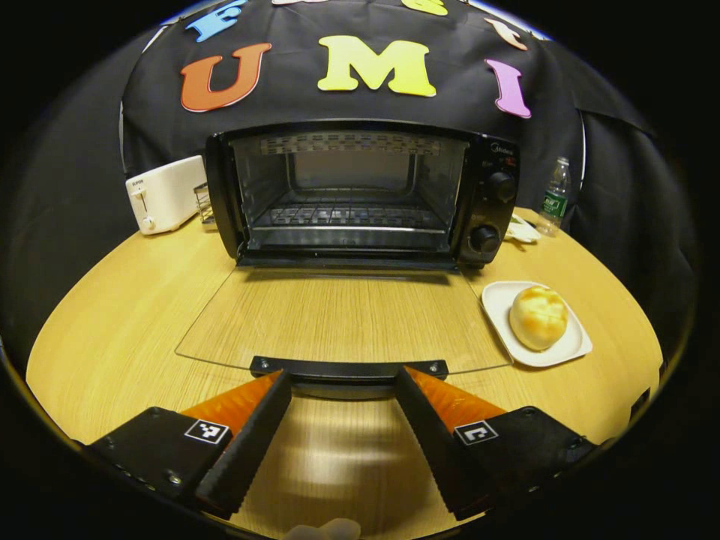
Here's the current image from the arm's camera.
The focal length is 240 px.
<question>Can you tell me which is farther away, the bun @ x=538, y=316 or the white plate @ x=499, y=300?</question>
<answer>The white plate</answer>
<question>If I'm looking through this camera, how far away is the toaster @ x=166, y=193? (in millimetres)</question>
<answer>~311 millimetres</answer>
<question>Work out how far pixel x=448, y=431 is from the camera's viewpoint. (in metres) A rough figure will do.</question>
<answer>~0.07 metres</answer>
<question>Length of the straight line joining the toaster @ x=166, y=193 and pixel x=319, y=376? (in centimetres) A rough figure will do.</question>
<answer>~44 centimetres</answer>
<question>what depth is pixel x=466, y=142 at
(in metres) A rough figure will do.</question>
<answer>~0.18 metres</answer>
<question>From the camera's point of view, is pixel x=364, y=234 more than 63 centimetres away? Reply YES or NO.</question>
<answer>NO</answer>
